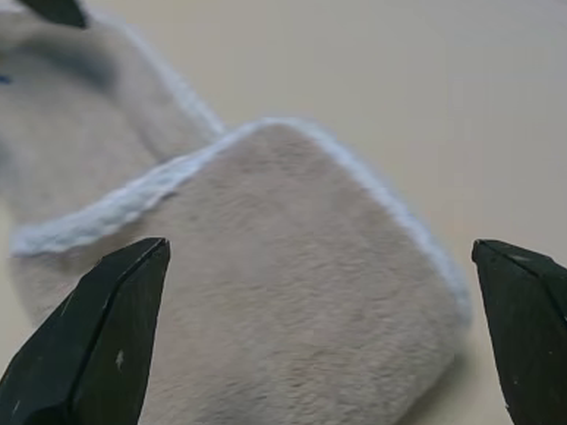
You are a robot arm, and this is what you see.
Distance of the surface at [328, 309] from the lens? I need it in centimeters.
19.9 cm

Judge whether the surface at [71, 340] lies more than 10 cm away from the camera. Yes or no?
no

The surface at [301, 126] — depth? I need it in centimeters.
23.5 cm

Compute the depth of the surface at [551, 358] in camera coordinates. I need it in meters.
0.090 m

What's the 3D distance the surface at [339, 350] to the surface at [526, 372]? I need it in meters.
0.099 m

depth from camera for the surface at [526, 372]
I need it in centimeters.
9.9 cm

